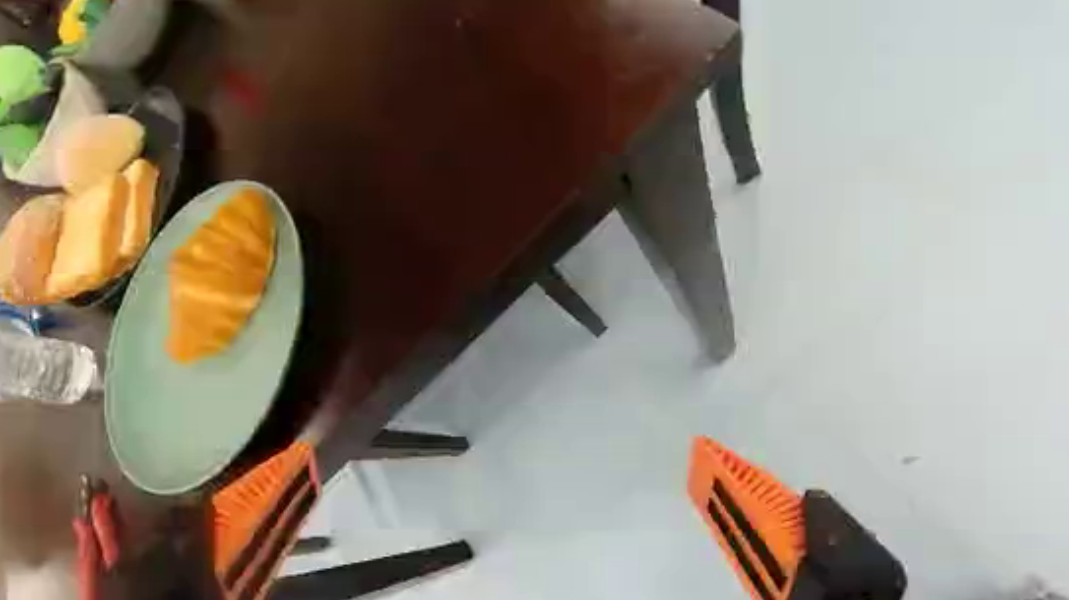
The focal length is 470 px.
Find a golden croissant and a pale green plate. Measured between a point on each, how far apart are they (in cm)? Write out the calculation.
Golden croissant: at (219, 278), depth: about 32.6 cm
Pale green plate: at (180, 402), depth: about 37.2 cm
Difference across the image: about 10.8 cm
Depth difference = 37.2 - 32.6 = 4.6 cm
Straight-line distance = sqrt(difference across the image^2 + depth difference^2) = sqrt(10.8^2 + 4.6^2) = 11.7 cm
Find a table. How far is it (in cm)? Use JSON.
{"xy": [441, 83], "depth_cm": 31.6}
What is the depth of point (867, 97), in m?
0.797
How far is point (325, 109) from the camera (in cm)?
37.6
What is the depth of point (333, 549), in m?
1.100
